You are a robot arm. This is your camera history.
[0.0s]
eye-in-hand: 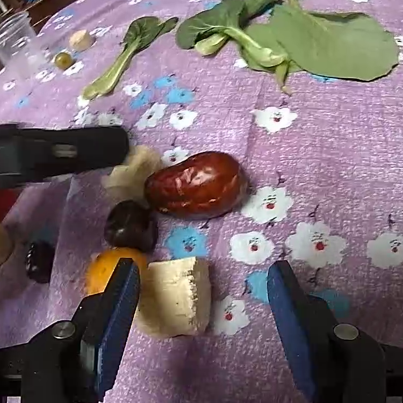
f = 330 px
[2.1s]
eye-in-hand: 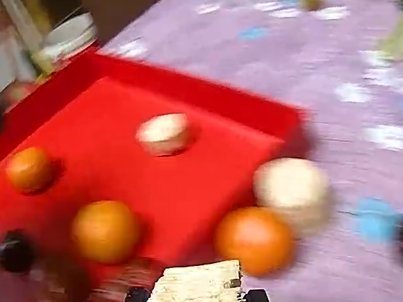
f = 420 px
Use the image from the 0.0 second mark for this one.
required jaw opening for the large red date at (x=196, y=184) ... 31 mm.
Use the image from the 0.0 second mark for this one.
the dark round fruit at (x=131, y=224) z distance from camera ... 157 mm.
